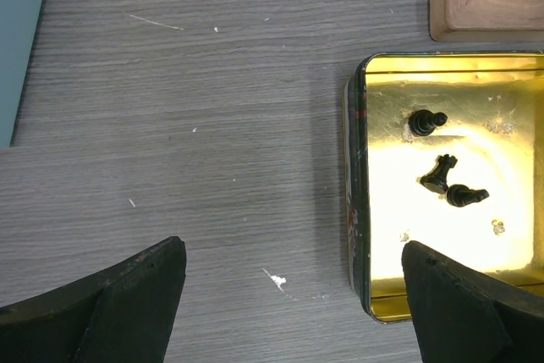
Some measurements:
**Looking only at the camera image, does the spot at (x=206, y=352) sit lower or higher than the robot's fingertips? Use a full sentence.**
The spot at (x=206, y=352) is lower in the camera image.

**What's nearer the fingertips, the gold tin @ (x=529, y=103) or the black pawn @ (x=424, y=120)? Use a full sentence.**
Out of the gold tin and the black pawn @ (x=424, y=120), the TCP is closer to the black pawn.

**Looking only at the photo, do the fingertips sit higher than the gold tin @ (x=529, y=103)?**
No.

